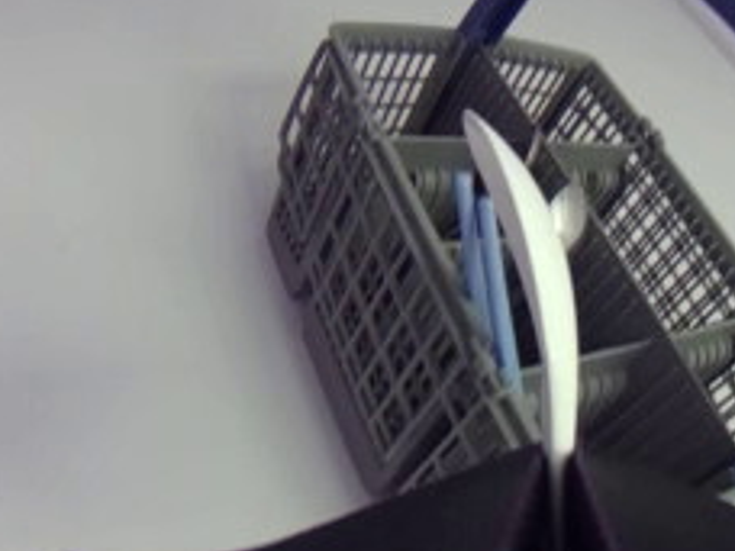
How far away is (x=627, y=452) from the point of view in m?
0.248

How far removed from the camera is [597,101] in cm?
35.3

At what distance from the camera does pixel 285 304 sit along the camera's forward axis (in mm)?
343

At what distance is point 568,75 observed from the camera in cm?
35.3

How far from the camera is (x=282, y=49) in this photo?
0.467m

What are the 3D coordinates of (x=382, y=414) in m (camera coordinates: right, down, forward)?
(0.004, 0.051, 0.268)

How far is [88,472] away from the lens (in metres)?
0.262

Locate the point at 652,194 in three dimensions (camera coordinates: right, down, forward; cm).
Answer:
(13.3, -3.8, 32.4)

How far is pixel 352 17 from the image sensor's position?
1.714 ft

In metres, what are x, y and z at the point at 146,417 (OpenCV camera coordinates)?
(-0.092, 0.056, 0.285)

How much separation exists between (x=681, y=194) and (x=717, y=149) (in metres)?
0.363

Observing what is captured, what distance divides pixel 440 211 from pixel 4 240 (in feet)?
0.656

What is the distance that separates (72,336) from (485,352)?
0.604 feet

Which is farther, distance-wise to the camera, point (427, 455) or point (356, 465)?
point (356, 465)

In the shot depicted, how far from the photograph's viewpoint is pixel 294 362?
1.068ft

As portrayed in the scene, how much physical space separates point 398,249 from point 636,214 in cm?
14.3

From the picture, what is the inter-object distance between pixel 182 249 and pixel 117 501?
0.415 feet

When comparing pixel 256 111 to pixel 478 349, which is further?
pixel 256 111

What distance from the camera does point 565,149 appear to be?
30.9 cm

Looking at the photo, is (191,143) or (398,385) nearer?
(398,385)

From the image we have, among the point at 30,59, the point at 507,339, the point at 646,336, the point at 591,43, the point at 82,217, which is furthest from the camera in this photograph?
the point at 591,43

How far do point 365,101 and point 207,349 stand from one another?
0.127 metres

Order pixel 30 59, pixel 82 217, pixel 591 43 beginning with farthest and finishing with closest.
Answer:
pixel 591 43
pixel 30 59
pixel 82 217
